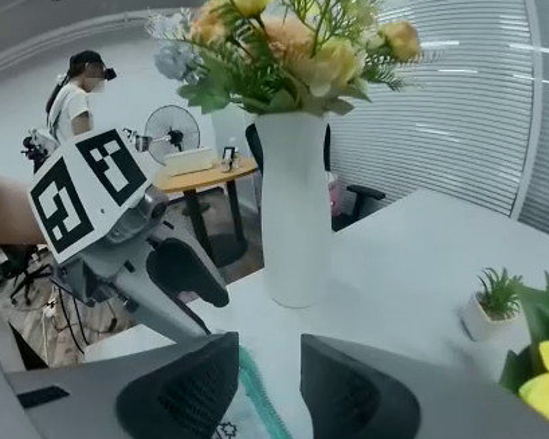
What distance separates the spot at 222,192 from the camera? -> ~307 cm
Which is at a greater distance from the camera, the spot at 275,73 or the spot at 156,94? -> the spot at 156,94
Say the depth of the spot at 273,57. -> ~13 cm
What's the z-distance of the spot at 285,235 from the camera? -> ~22 cm
